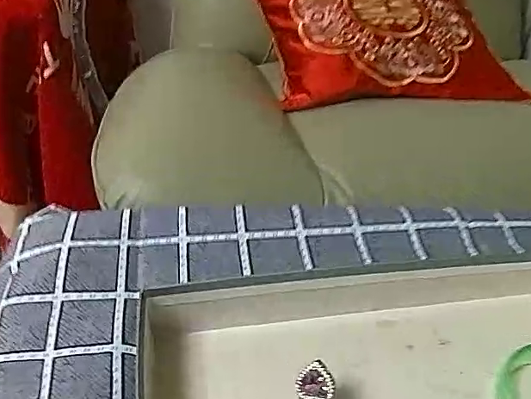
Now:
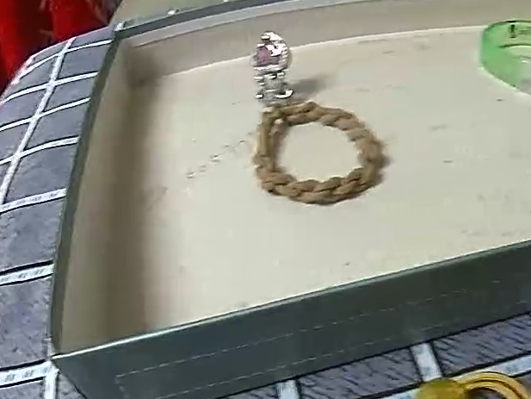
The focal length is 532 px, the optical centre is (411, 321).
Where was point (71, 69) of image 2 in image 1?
[79, 278]
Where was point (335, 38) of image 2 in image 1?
[360, 315]
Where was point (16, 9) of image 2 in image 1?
[2, 92]
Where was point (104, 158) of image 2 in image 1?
out of view
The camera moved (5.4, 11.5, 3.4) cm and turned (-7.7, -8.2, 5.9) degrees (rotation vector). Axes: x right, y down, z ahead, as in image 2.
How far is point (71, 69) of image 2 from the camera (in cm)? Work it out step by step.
Same point in image 1: (79, 278)
Lens distortion: too large to triangulate
Depth by eye ≈ 25.8 cm
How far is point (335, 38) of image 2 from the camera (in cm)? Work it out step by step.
Same point in image 1: (360, 315)
Lens distortion: too large to triangulate
Depth by eye ≈ 26.5 cm
